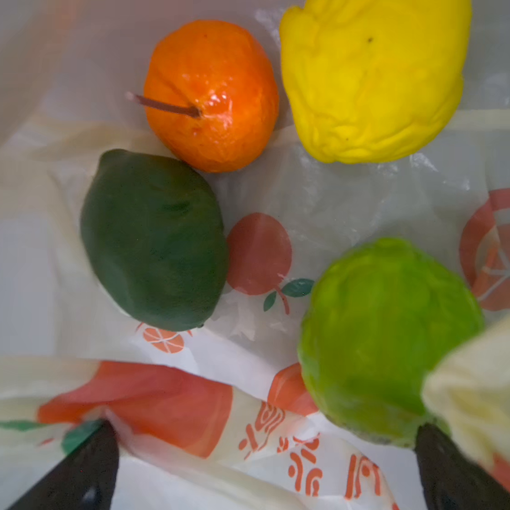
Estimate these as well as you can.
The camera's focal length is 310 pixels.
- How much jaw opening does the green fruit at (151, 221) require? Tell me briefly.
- 6.7 cm or so.
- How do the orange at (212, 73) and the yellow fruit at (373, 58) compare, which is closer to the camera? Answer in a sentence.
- The yellow fruit sits closer.
